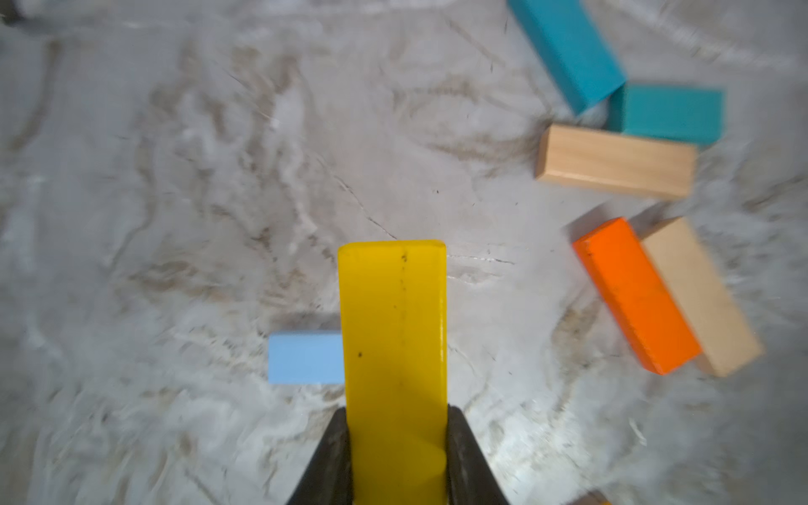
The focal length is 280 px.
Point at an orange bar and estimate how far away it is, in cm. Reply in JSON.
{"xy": [610, 251], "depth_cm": 16.8}
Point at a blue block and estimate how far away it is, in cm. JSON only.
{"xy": [582, 65], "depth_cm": 16.9}
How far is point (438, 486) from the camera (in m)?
0.079
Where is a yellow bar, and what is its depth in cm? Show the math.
Pixel: (391, 274)
Opposite edges: (345, 373), (446, 372)
Apparent size = √((446 - 345)² + (373 - 372)²) = 101 px
Real size ≈ 2.8 cm
Distance from the camera = focal length · real size / apparent size = 280 · 2.8 / 101 = 7.8 cm
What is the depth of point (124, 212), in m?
0.191
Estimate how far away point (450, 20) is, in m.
0.188
